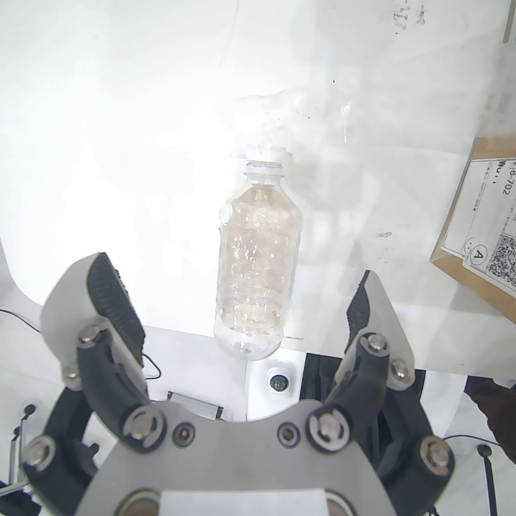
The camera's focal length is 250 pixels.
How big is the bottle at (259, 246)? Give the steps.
Actual size ~ 17.2 cm
Edges: (253, 359), (264, 152)
Size in the image = sqrt((264 - 253)**2 + (359 - 152)**2) = 207 px
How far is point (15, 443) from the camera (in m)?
1.476
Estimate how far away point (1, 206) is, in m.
0.277
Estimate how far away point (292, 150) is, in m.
0.211
